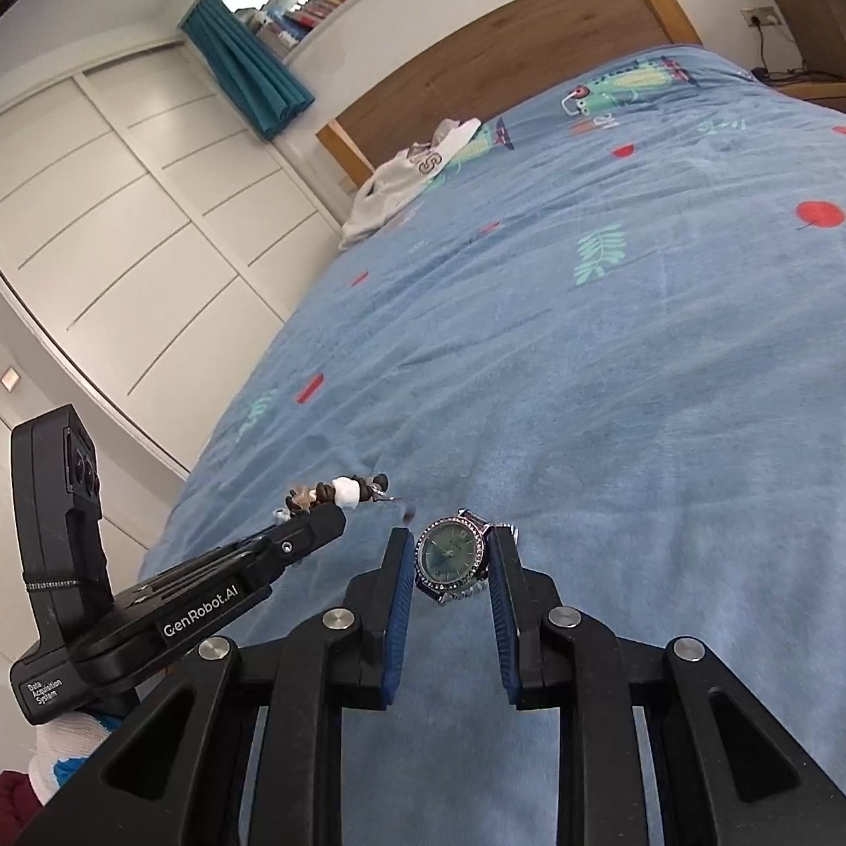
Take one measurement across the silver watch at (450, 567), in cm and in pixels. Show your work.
Actual span: about 2.5 cm
Endpoints: (449, 600), (454, 514)
Span in the image = sqrt((454 - 449)^2 + (600 - 514)^2) = 86 px
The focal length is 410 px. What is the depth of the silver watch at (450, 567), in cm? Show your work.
Distance from the camera = focal length * actual span / span in the image = 410 * 2.5 / 86 = 11.9 cm
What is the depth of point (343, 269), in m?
0.999
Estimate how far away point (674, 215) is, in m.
0.283
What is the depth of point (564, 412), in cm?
21.6
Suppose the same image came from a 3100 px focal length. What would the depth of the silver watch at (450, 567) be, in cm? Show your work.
Distance from the camera = focal length * actual span / span in the image = 3100 * 2.5 / 86 = 90.1 cm
